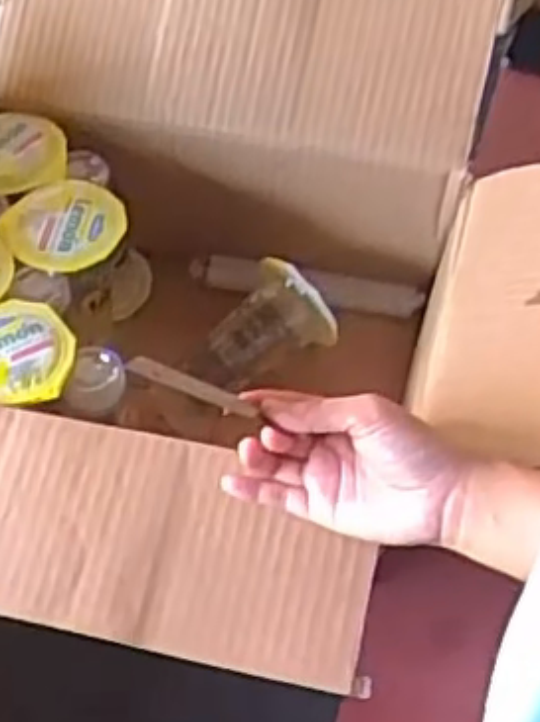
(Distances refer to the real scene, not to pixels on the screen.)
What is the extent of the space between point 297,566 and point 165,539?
0.07 meters

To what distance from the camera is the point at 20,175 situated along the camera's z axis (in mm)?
741

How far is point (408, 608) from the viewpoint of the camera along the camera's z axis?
674 mm

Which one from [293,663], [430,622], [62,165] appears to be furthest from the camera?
[62,165]

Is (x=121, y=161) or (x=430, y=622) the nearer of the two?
(x=430, y=622)

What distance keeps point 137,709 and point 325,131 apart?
1.268ft

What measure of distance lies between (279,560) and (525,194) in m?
0.28

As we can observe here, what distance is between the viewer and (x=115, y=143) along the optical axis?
2.575 feet

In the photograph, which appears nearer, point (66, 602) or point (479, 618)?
point (66, 602)

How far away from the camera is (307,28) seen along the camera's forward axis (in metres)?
0.77

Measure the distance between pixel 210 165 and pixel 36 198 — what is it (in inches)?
5.08

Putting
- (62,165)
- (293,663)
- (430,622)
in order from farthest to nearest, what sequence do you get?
1. (62,165)
2. (430,622)
3. (293,663)

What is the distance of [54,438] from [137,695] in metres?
0.17

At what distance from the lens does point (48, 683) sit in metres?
0.66

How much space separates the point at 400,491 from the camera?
549mm

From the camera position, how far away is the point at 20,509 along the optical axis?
1.915 ft

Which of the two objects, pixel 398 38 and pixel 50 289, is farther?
pixel 398 38

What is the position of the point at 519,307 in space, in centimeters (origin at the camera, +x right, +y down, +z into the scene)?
(13.7, -2.8, 65.2)

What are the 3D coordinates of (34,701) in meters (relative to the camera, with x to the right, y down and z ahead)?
(-0.141, 0.205, 0.649)

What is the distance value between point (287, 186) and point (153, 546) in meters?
0.31

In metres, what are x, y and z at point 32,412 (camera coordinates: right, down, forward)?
(-0.132, 0.028, 0.614)

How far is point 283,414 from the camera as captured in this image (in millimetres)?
550

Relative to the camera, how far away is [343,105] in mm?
759
